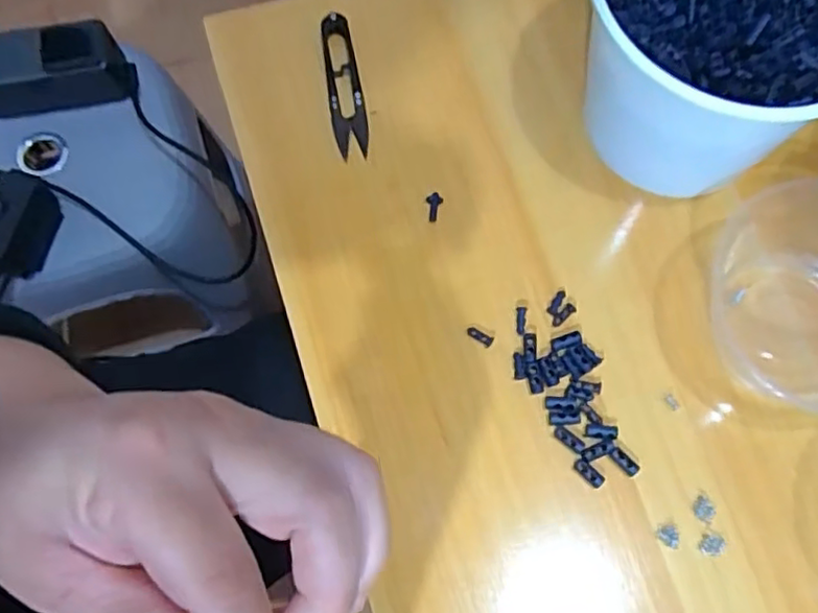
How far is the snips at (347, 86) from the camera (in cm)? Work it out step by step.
Endpoints: (336, 12), (363, 159)
Actual size ≈ 9.8 cm
Size in pixels = √((363 − 336)² + (159 − 12)²) = 149 px
Focal length ≈ 660 px
Distance = focal length × actual size ÷ size in pixels = 660 × 9.8 ÷ 149 = 43.4 cm
